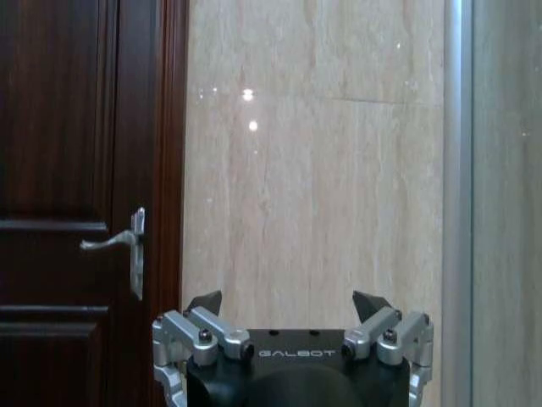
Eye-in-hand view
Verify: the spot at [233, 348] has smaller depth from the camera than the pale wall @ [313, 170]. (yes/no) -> yes
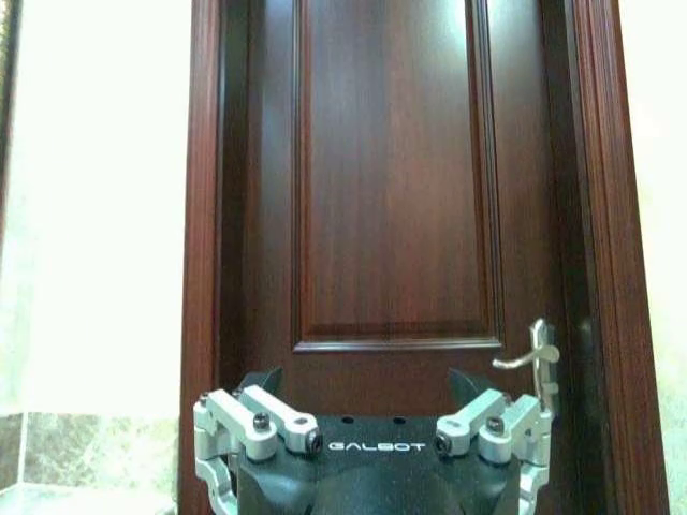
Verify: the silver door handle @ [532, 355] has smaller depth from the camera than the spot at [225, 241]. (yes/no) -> yes
